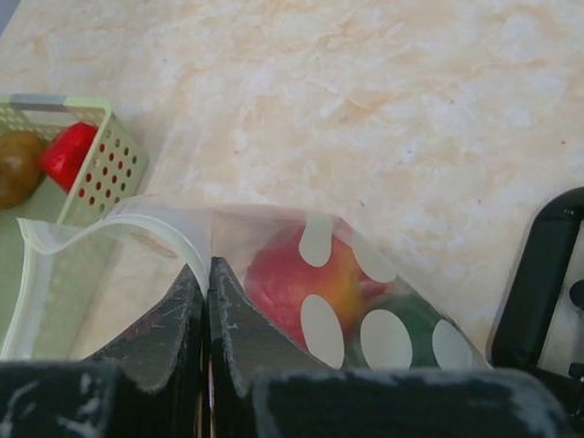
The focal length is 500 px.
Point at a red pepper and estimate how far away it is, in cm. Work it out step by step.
Location: (67, 152)
Opposite edges: (53, 179), (78, 122)
Size in pixels = sqrt((78 - 53)**2 + (179 - 122)**2) = 62 px
Real size ~ 6.0 cm
Distance = focal length * real size / size in pixels = 500 * 6.0 / 62 = 48.4 cm
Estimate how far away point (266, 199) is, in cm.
43.0
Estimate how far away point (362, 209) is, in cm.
39.1
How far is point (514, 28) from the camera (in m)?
0.406
